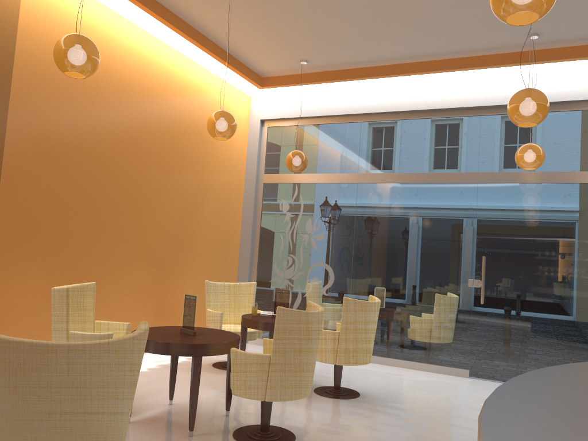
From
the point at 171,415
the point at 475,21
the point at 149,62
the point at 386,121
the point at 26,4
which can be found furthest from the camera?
the point at 386,121

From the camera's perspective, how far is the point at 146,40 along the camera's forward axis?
597cm

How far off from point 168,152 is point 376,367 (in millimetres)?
3883

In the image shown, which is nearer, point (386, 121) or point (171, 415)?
point (171, 415)

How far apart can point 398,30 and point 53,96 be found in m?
3.72

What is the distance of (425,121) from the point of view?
701 centimetres

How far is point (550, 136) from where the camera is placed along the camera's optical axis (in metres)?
6.32

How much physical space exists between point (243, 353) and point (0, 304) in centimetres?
235

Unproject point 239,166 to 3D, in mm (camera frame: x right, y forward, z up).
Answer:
(-851, 7898, 842)

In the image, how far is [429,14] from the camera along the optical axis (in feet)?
17.5

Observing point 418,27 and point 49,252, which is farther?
point 418,27

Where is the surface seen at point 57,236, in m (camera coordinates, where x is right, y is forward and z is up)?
(-2.29, 4.94, -0.15)

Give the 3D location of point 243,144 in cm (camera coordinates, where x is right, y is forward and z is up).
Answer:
(-79, 800, 119)

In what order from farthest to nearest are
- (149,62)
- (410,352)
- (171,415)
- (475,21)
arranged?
(410,352) → (149,62) → (475,21) → (171,415)

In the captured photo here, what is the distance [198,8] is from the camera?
5.56 m

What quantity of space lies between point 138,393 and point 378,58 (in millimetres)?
4852

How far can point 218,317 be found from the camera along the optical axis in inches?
233

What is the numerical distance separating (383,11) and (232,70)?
243 centimetres

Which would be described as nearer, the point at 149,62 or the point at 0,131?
the point at 0,131

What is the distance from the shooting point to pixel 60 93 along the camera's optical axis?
4917 mm

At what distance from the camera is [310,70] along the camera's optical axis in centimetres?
717

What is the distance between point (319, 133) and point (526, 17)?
17.5 ft

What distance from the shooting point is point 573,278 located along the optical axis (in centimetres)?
607
